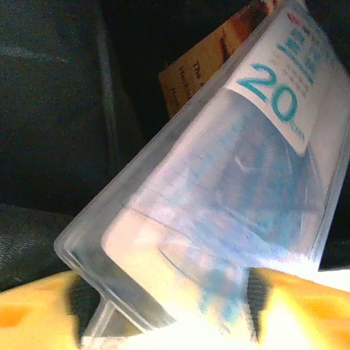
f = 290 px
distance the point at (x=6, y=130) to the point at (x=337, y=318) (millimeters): 126
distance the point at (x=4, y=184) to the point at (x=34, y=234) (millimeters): 29
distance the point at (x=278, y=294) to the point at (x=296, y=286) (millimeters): 6
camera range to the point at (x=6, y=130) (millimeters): 113
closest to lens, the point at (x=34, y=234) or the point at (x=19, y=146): point at (x=34, y=234)
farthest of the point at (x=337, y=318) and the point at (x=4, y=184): point at (x=4, y=184)
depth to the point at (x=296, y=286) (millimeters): 76
